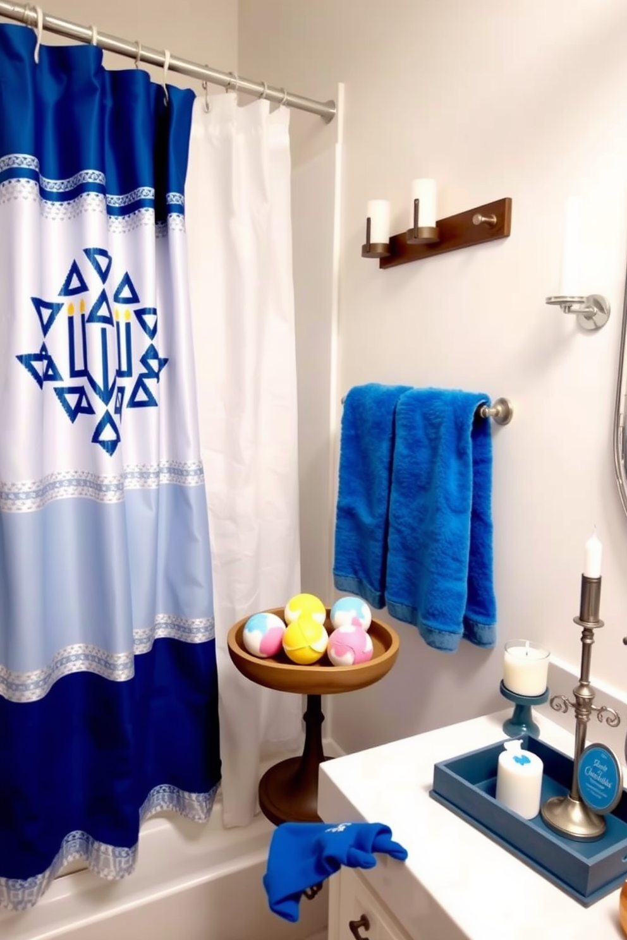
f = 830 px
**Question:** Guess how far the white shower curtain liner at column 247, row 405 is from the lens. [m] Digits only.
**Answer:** 2.004

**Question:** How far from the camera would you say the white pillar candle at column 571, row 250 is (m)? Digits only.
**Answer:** 1.395

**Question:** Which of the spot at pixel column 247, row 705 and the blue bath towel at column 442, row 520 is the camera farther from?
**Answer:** spot at pixel column 247, row 705

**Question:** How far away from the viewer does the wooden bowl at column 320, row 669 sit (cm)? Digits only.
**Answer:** 166.2

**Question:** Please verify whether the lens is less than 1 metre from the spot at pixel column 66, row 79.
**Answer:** nope

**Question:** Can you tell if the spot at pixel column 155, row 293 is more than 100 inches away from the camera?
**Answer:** nope

